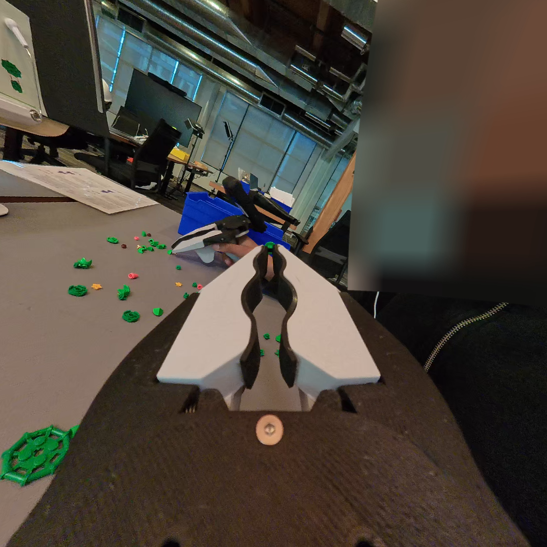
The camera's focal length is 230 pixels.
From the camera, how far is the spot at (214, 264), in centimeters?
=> It's about 50.5 cm away.
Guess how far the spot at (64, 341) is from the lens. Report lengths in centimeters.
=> It's 19.9 cm away.
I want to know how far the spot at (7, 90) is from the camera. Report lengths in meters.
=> 0.250 m from the camera.
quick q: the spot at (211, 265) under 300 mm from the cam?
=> Nope.
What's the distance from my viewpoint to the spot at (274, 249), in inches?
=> I'd estimate 5.3 in.
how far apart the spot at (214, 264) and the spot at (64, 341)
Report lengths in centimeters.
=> My estimate is 32.0 cm.
